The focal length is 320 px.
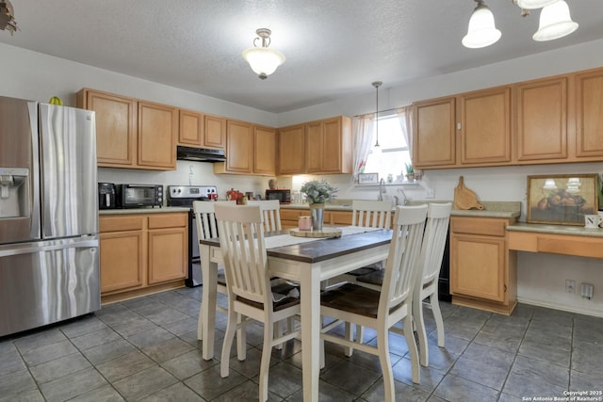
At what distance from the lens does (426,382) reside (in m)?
1.84

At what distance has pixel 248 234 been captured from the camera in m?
1.62

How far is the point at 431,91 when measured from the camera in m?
3.86

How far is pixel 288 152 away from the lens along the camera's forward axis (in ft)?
16.5

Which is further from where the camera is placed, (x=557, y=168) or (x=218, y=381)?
(x=557, y=168)

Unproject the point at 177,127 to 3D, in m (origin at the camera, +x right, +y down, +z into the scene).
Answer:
(-1.54, -0.92, 3.96)

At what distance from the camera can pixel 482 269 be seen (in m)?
2.98

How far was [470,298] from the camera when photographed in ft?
10.2

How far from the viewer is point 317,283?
1.55 metres

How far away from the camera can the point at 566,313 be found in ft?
9.60

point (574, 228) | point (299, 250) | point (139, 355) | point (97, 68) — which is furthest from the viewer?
point (97, 68)

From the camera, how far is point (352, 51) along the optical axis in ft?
10.1

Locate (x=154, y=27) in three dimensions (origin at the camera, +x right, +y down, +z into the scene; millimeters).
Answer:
(-1225, -1450, 2656)

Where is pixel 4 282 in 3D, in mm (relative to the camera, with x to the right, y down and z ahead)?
(-2245, 619, 2398)

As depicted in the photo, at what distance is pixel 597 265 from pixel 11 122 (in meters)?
5.04

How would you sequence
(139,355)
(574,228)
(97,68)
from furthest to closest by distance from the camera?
(97,68) > (574,228) > (139,355)

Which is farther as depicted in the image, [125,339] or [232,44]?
[232,44]

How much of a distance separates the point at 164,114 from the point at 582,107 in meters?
4.22

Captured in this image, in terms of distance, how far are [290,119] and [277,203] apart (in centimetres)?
273

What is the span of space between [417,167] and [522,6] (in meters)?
2.39

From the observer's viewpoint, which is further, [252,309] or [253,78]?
[253,78]

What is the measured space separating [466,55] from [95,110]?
3.82 m

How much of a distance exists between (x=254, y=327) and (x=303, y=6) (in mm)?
2535
